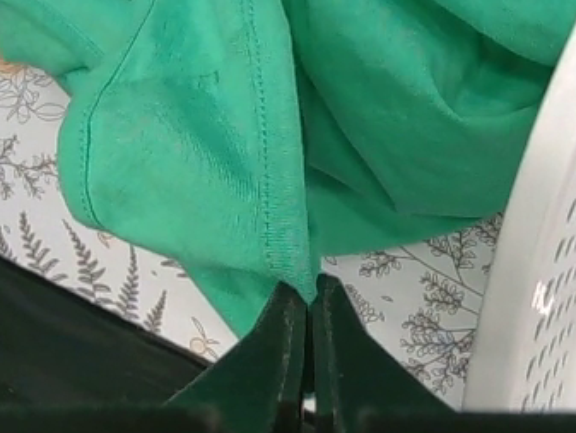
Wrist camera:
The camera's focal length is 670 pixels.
Question: Find the depth of the surface at [347, 204]. Report lengths in cm.
Answer: ~26 cm

Question: Work out how far the surface at [491, 372] is from the surface at [79, 12]. Report lengths in cm.
Answer: ~19 cm

Question: Under 20 cm from the camera, the surface at [17, 5]?
Answer: No

